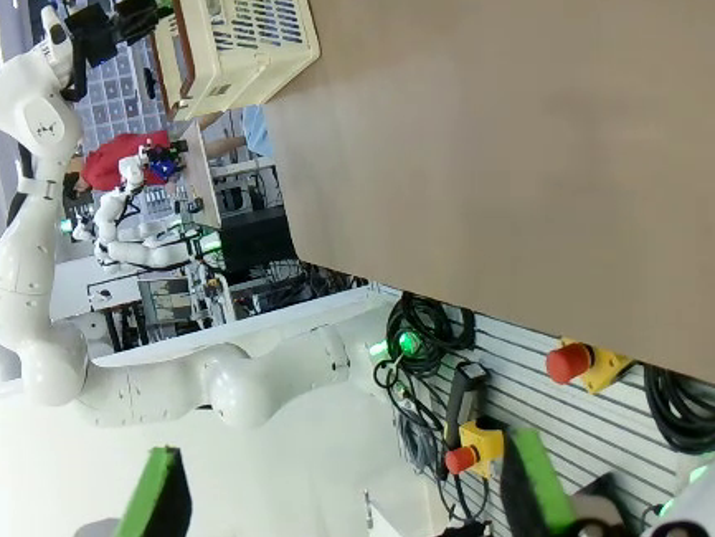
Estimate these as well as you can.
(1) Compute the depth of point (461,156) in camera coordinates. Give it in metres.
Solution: Roughly 0.581 metres.
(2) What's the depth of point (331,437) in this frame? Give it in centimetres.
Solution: Roughly 217.0 centimetres.
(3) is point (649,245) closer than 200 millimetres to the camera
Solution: no
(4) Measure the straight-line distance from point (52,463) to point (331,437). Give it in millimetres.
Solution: My estimate is 1013 millimetres.
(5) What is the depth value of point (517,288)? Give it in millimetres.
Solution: The camera is 555 millimetres from point (517,288).
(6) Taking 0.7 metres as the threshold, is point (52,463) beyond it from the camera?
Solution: yes
